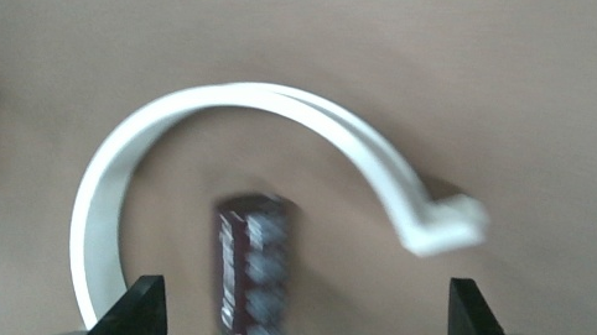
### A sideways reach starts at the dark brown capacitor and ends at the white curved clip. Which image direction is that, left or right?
Right.

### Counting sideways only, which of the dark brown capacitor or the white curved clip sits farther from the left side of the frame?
The white curved clip.

